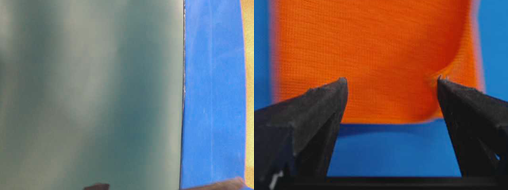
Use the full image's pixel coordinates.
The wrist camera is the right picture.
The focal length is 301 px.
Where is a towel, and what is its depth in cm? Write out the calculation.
Position in the image: (370, 34)
Edge pixels: (273, 43), (476, 43)
Span in the image = 476 - 273 = 203 px
Physical span ~ 14.4 cm
Depth = focal length * physical span / span in the image = 301 * 14.4 / 203 = 21.4 cm
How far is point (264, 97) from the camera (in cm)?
20.0
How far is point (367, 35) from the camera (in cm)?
21.3
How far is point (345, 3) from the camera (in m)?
0.212
